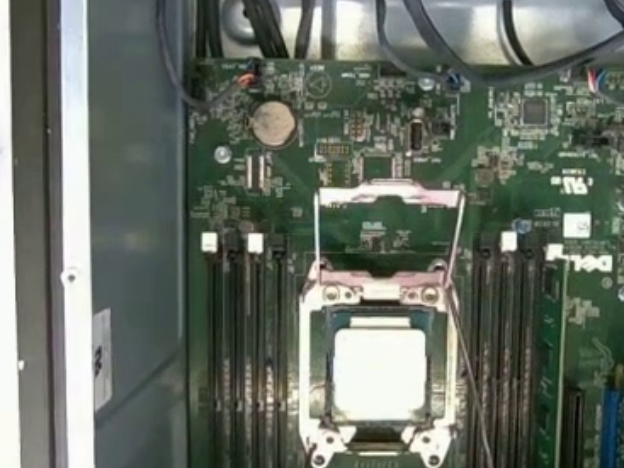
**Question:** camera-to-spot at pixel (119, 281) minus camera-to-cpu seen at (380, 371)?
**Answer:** -82 millimetres

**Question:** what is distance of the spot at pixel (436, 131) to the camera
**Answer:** 317 millimetres

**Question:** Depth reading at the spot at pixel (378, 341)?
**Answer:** 315 millimetres

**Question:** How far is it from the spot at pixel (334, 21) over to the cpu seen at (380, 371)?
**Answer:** 171 millimetres

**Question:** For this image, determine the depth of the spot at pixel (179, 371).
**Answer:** 319 millimetres

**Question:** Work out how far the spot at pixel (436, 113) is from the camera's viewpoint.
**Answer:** 317 millimetres

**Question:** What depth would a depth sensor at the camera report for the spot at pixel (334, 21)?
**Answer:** 332 millimetres

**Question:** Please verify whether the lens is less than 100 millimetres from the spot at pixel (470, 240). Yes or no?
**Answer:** No

